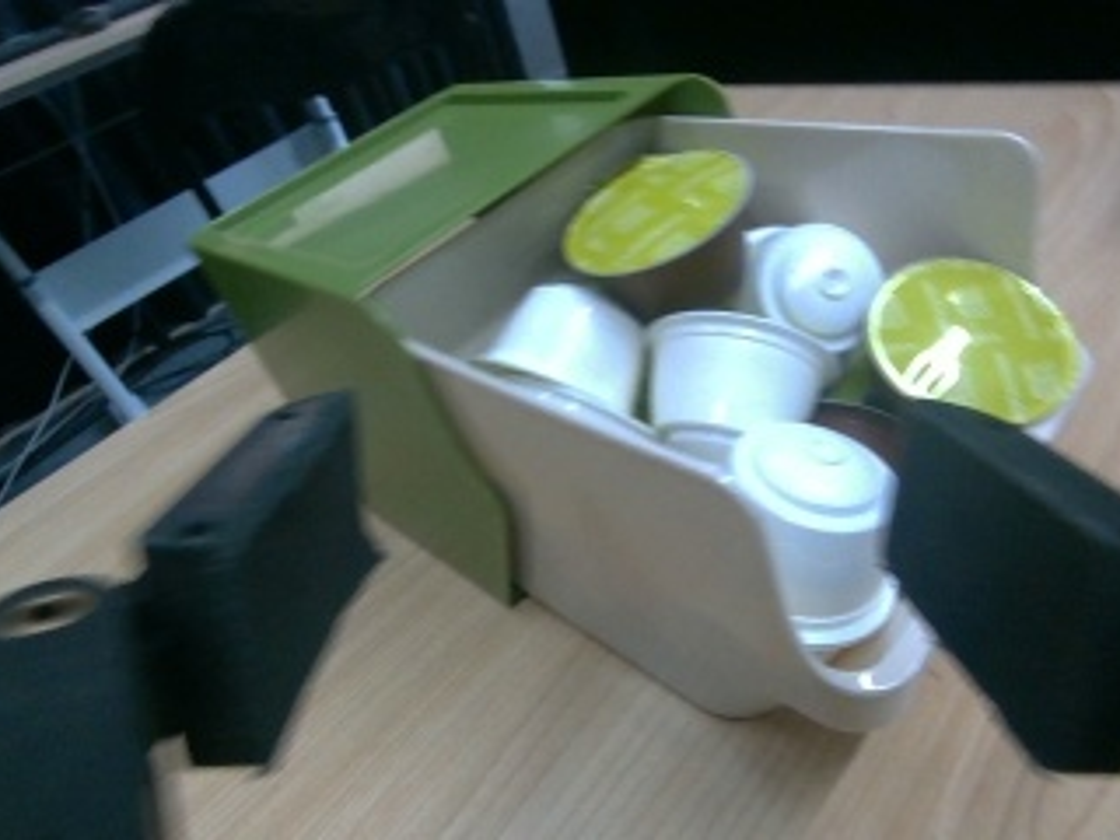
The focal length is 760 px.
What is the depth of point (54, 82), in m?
1.129
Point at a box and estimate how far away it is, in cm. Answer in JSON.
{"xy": [379, 260], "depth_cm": 20.4}
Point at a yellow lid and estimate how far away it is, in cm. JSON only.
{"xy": [971, 341], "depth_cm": 19.7}
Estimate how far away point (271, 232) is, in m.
0.259
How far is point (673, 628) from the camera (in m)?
0.191
